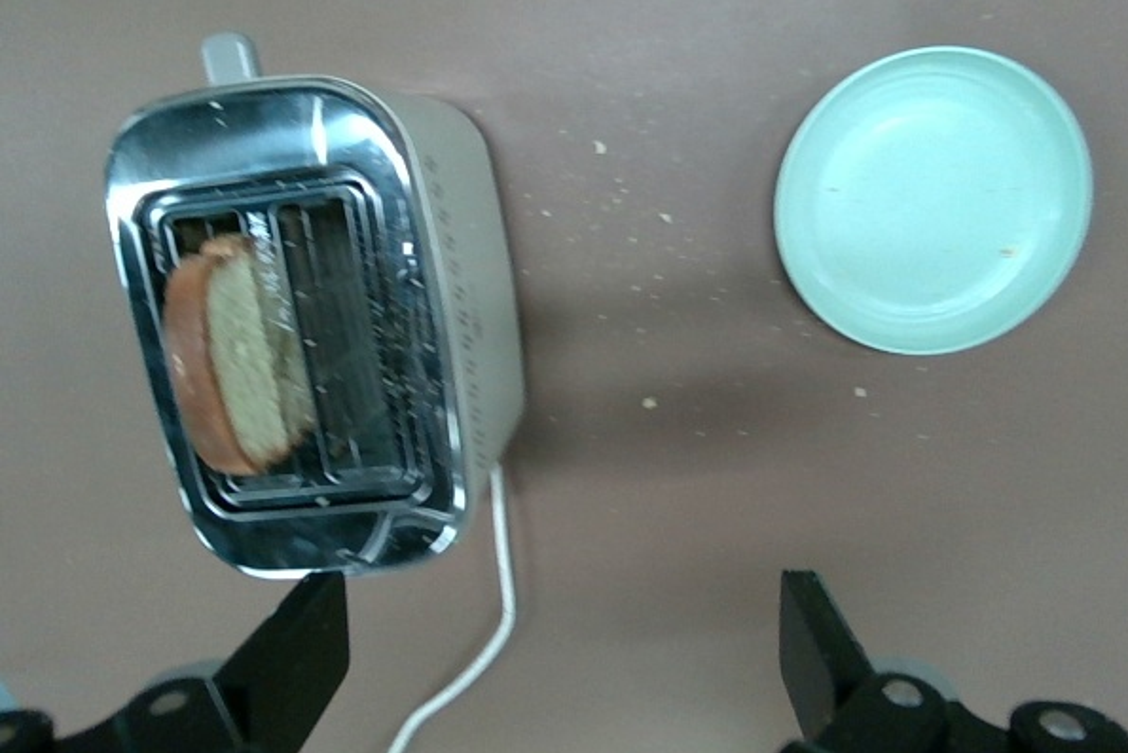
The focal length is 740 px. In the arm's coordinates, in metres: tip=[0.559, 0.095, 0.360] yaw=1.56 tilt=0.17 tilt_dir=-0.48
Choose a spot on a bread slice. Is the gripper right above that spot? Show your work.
Bread slice: pixel (234, 351)
Where the gripper would land: (637, 274)
Gap right in the image ≈ -0.167 m
Gap up in the image ≈ 0.010 m, ignoring height (the point only appears below the landing spot because of the viewpoint)
Image right, in the arm's axes = (cos(yaw), sin(yaw)) = (cos(1.56), sin(1.56)) = (0.011, 1.000)
Image up, in the arm's axes = (-sin(yaw), cos(yaw)) = (-1.000, 0.011)
Move = gap right × image right + gap up × image up = -0.167 × (0.011, 1.000) + 0.010 × (-1.000, 0.011) = (-0.012, -0.167) m
Target = tip + move = (0.559, 0.095) + (-0.012, -0.167) = (0.547, -0.072) m
Length of the move = √((-0.012)² + (-0.167)²) = 0.167 m
Lined up (within 0.02 m)? 0.167 ≥ 0.02, so no
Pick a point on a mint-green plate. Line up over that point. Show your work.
Mint-green plate: pixel (933, 194)
Where the gripper would land: (637, 274)
Gap right in the image ≈ 0.199 m
Gap up in the image ≈ 0.053 m
Image right, in the arm's axes = (cos(yaw), sin(yaw)) = (cos(1.56), sin(1.56)) = (0.011, 1.000)
Image up, in the arm's axes = (-sin(yaw), cos(yaw)) = (-1.000, 0.011)
Move = gap right × image right + gap up × image up = 0.199 × (0.011, 1.000) + 0.053 × (-1.000, 0.011) = (-0.051, 0.200) m
Target = tip + move = (0.559, 0.095) + (-0.051, 0.200) = (0.508, 0.295) m
Length of the move = √((-0.051)² + 0.200²) = 0.206 m
Lined up before the move (within 0.02 m)? 0.206 ≥ 0.02, so no
